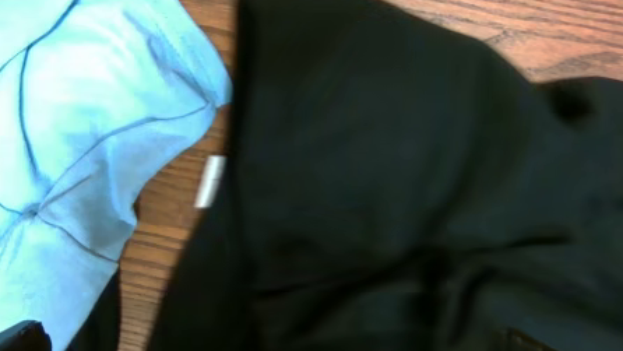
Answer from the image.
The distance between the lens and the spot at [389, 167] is 21.9 centimetres.
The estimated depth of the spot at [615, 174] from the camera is 22.8 centimetres.
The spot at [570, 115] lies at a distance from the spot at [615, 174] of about 3.6 centimetres.
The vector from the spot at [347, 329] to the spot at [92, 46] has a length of 18.0 centimetres.
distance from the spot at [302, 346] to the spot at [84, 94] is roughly 16.0 centimetres
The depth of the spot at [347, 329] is 22.6 centimetres.
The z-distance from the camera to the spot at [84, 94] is 20.0 centimetres.
